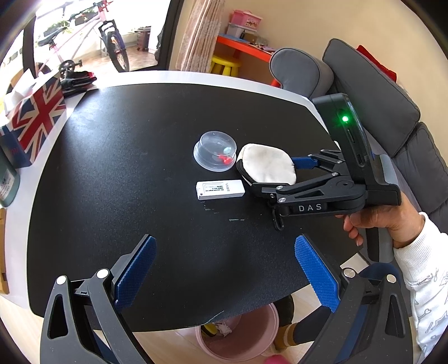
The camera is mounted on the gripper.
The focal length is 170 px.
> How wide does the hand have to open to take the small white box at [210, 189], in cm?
Roughly 2.2 cm.
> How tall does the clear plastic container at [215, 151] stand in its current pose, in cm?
Roughly 2.5 cm.
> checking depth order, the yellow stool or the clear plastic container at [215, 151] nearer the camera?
The clear plastic container.
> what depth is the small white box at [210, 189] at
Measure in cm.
Roughly 19.6 cm.
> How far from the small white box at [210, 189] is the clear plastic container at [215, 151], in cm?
Roughly 5.1 cm.
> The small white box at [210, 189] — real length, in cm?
Roughly 5.8 cm.
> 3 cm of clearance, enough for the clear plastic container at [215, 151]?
No.
